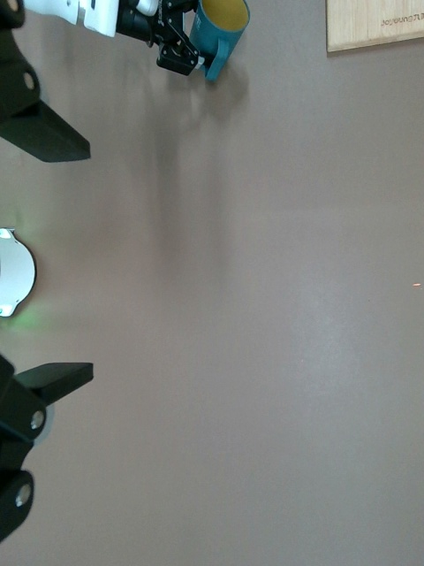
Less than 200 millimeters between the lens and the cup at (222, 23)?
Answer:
no
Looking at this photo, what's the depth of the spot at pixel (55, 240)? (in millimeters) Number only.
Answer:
717
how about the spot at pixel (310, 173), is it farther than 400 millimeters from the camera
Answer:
yes
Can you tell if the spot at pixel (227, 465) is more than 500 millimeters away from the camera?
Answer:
yes
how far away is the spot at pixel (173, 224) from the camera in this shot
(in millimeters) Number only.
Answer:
658
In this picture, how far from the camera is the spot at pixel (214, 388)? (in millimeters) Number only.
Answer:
637
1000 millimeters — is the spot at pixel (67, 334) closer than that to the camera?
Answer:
yes
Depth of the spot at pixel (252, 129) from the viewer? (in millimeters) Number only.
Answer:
626
